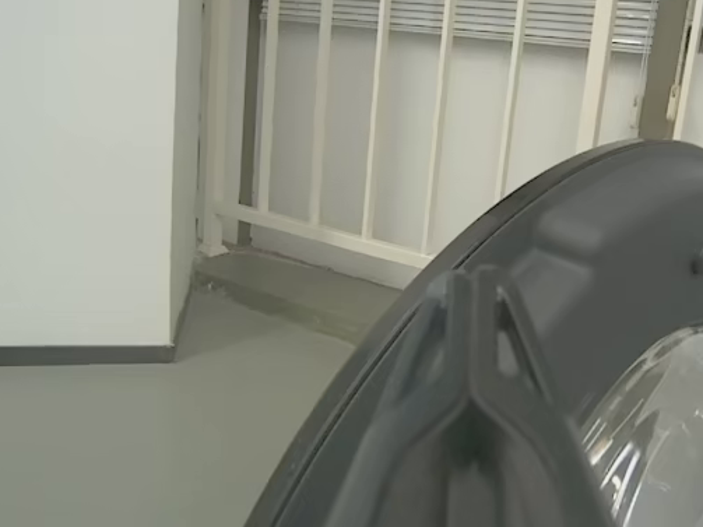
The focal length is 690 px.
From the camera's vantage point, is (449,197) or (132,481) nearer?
(132,481)

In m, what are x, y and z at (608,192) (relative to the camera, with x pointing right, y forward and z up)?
(0.081, 0.207, 0.022)

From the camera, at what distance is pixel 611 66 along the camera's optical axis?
1.138 meters

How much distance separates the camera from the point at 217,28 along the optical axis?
1493 millimetres

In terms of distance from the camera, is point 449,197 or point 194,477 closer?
point 194,477

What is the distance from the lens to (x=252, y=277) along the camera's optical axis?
1604 mm

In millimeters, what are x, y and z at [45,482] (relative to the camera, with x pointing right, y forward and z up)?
(-376, 986, -270)

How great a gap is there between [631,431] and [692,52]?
103.3cm

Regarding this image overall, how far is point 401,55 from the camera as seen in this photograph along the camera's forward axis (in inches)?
54.08

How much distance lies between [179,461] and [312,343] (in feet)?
1.397

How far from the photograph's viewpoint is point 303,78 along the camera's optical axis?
152.9 cm

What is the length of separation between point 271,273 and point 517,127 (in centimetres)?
66.2

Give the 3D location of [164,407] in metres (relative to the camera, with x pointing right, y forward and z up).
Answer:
(-0.278, 1.160, -0.214)

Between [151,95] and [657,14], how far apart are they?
884 mm

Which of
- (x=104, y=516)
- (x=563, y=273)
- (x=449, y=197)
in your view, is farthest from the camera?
(x=449, y=197)

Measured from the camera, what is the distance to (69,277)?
128.3cm

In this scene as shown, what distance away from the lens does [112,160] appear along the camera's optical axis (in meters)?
1.240

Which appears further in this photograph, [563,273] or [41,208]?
[41,208]

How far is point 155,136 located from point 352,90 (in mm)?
422

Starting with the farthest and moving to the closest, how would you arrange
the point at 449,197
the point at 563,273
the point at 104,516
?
the point at 449,197, the point at 104,516, the point at 563,273

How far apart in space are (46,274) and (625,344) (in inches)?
47.48

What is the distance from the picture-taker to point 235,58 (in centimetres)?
157.4

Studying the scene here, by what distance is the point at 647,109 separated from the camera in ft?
3.635
